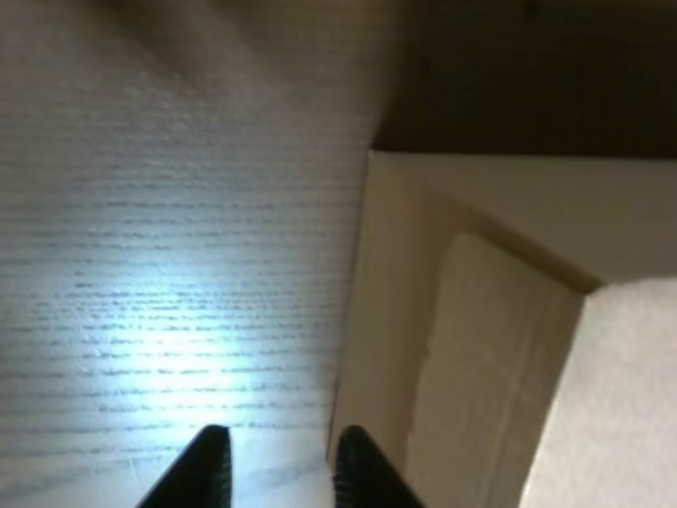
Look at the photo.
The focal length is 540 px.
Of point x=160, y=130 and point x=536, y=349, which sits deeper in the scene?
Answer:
Point x=160, y=130.
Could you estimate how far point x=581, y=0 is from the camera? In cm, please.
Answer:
18.1 cm.
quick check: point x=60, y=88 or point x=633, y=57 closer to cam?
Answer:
Point x=60, y=88.
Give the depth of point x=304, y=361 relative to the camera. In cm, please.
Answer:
20.1 cm.
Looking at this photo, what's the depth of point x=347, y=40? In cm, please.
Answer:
16.1 cm.
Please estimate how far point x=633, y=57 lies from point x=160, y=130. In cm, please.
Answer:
16.1 cm.
